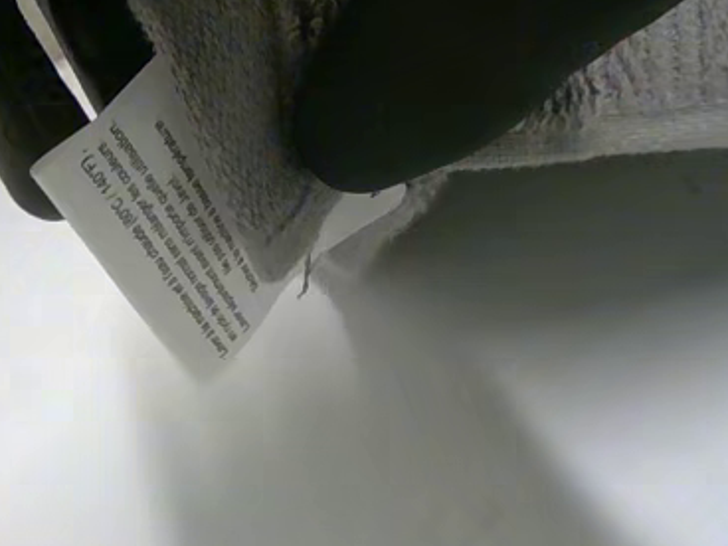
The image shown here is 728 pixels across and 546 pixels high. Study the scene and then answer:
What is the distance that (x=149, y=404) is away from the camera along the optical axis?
0.259 meters

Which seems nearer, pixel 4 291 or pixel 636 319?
pixel 636 319

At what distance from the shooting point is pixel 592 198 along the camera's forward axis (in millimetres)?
245

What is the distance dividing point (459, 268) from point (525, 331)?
1.39 inches

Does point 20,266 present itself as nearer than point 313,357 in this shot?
No

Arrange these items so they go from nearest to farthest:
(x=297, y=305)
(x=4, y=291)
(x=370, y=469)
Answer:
(x=370, y=469), (x=297, y=305), (x=4, y=291)

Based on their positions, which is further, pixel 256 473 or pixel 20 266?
pixel 20 266

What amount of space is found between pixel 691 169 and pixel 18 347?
26.3 centimetres

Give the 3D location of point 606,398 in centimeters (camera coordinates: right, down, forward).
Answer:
(5.6, 2.9, 19.5)

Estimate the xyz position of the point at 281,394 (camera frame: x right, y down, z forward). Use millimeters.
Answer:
(-25, 37, 238)

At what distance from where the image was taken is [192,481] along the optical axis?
0.228 m

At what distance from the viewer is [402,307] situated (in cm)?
24.3

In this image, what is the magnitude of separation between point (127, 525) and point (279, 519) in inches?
2.01

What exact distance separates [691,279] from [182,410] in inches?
6.02

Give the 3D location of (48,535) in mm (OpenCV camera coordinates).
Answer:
(-97, 81, 235)

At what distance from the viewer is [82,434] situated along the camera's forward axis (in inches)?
10.34

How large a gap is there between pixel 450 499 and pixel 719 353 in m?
0.071

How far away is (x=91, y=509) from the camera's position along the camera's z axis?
9.25 inches

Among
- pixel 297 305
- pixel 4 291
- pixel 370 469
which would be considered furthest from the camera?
pixel 4 291

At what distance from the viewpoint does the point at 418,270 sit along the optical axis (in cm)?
25.3

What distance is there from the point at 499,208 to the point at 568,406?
0.081 m

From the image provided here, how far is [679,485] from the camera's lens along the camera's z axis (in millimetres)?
174

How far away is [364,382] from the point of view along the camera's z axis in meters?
0.228
